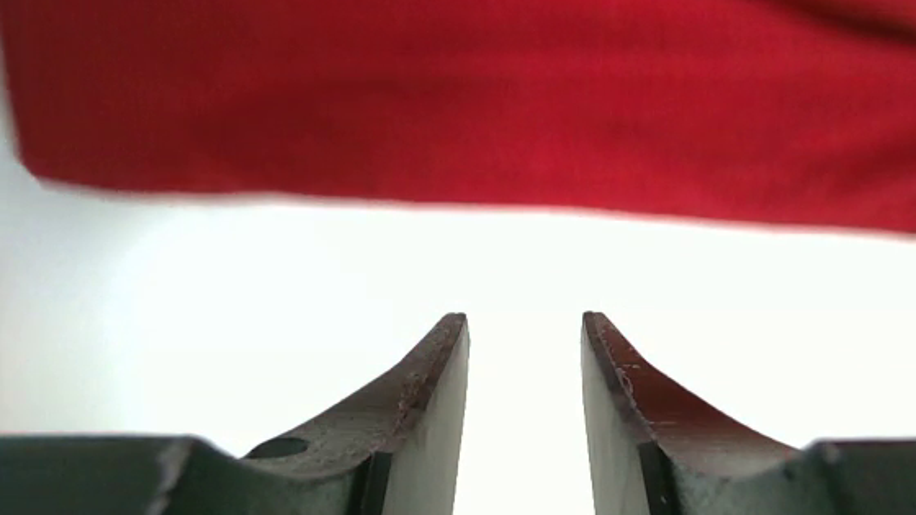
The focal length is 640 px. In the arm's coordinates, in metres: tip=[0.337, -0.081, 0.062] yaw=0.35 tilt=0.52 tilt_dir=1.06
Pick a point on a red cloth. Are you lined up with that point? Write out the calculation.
Red cloth: at (772, 38)
Going straight down, the gripper lands at: (455, 228)
Offset right in the picture ≈ 0.098 m
Offset up in the picture ≈ 0.047 m
Picture right, in the arm's axes = (cos(yaw), sin(yaw)) = (cos(0.35), sin(0.35)) = (0.939, 0.343)
Picture up, in the arm's axes = (-sin(yaw), cos(yaw)) = (-0.343, 0.939)
Move = offset right × picture right + offset up × picture up = 0.098 × (0.939, 0.343) + 0.047 × (-0.343, 0.939) = (0.076, 0.078) m
Target = tip + move = (0.337, -0.081) + (0.076, 0.078) = (0.413, -0.003) m
Length of the move = √(0.076² + 0.078²) = 0.109 m
Lined up (within 0.02 m)? 0.109 ≥ 0.02, so no
